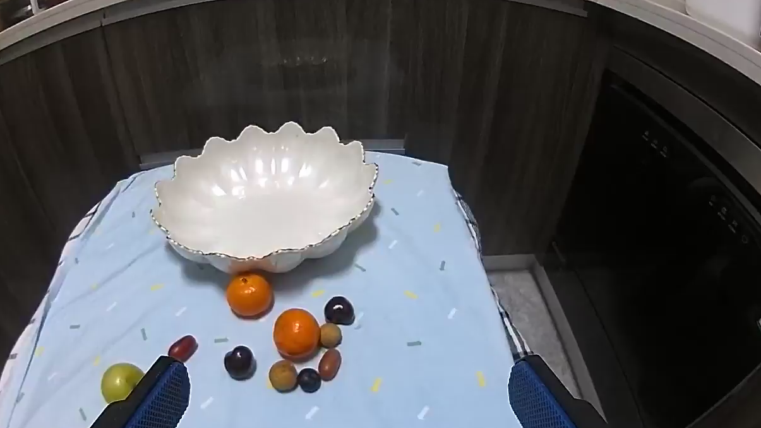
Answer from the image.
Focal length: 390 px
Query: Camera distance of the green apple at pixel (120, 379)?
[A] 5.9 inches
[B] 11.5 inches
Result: [B]
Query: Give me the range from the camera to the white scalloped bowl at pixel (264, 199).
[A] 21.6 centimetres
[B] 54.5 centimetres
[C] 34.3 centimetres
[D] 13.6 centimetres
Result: [B]
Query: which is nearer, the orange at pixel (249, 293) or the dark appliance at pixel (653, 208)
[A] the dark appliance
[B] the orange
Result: [B]
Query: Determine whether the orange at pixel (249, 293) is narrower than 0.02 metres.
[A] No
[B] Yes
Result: [A]
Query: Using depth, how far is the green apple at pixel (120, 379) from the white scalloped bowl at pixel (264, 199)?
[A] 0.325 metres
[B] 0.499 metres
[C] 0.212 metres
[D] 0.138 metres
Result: [A]
